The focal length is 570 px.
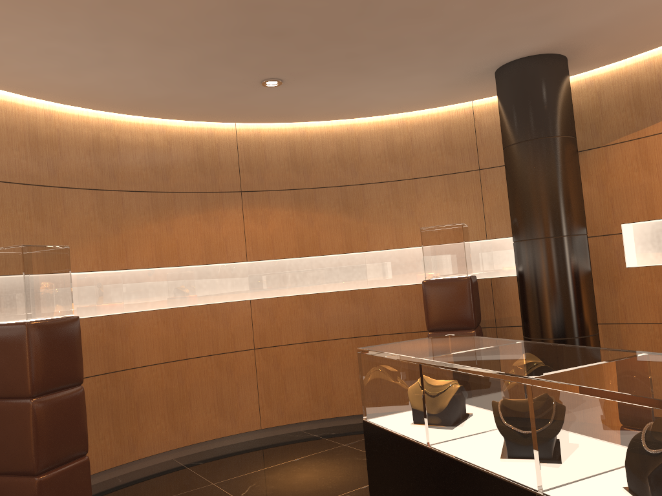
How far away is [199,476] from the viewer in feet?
16.2

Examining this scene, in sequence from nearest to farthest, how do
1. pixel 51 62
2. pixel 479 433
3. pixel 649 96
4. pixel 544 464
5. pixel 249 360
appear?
pixel 544 464, pixel 479 433, pixel 51 62, pixel 649 96, pixel 249 360

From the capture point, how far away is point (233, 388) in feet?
19.2

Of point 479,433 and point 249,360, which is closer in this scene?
point 479,433

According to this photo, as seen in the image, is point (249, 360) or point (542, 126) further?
point (249, 360)

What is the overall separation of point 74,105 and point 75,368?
7.82ft

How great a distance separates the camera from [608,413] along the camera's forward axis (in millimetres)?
1587

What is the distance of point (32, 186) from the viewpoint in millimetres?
4762

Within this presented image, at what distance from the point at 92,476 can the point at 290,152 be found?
3678 mm

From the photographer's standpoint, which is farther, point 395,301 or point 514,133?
point 395,301

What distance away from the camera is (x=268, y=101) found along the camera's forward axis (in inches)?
213

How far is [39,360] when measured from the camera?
370 cm

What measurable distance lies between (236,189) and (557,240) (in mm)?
3212

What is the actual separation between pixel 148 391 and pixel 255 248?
177cm

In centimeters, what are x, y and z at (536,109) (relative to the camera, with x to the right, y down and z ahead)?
(172, -116, 480)

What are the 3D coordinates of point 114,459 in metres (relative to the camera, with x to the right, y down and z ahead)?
(-1.93, 1.88, 5.09)

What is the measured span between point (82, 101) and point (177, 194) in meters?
1.25

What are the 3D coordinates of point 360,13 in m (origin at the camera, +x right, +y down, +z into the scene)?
(0.19, -1.54, 3.76)

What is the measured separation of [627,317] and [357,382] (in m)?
2.74

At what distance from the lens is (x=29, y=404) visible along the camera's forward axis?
11.9 ft

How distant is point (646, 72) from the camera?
16.7ft

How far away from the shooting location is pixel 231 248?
599 cm

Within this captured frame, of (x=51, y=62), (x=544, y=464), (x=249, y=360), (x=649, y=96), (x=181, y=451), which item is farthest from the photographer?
(x=249, y=360)
